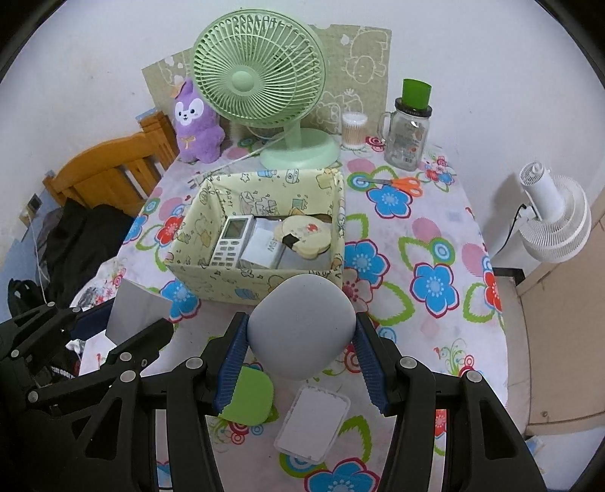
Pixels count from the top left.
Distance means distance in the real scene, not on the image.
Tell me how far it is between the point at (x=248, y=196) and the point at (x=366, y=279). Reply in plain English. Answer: Roughly 8.0 inches in a straight line.
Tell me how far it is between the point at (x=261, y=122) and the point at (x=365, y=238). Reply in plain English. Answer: Roughly 10.2 inches in a straight line.
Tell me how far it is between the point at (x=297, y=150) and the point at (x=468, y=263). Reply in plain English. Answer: Roughly 15.5 inches in a straight line.
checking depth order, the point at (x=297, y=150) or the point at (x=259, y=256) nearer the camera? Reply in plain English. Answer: The point at (x=259, y=256) is the nearer one.
